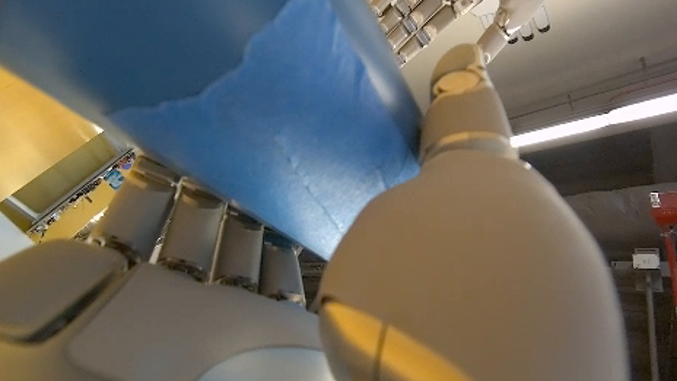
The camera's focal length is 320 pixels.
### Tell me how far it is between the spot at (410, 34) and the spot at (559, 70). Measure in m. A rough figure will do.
4.07m

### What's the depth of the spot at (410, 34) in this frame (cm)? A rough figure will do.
39cm

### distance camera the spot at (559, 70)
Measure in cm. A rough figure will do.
373cm

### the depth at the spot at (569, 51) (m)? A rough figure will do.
3.59m

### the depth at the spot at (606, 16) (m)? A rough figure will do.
3.31m

